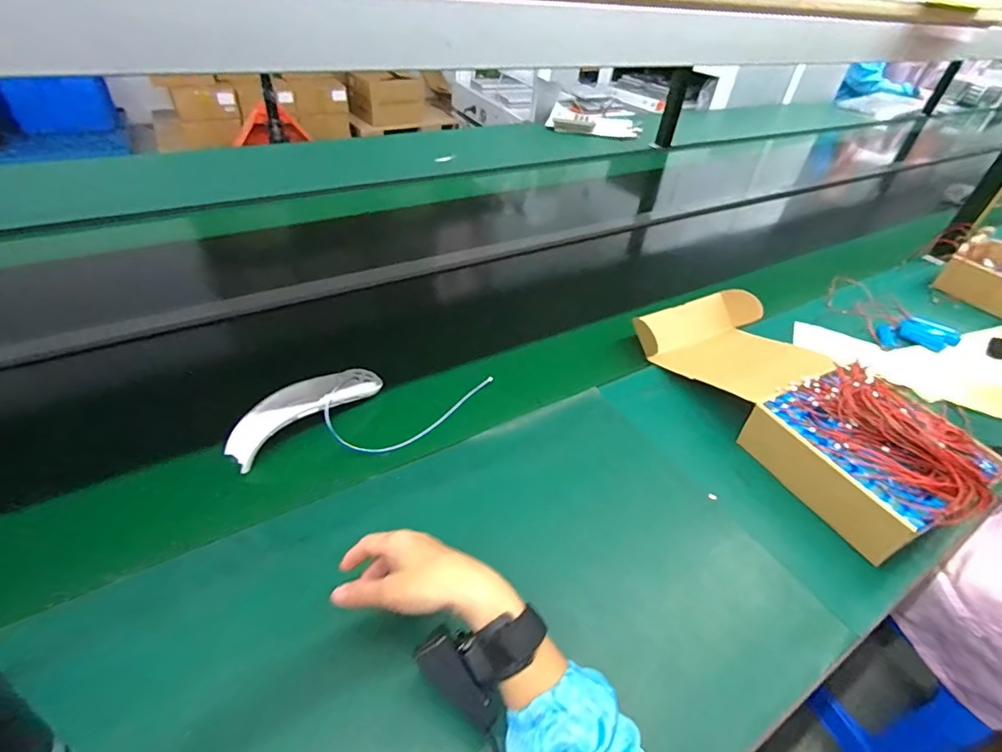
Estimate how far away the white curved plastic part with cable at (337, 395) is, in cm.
61.4
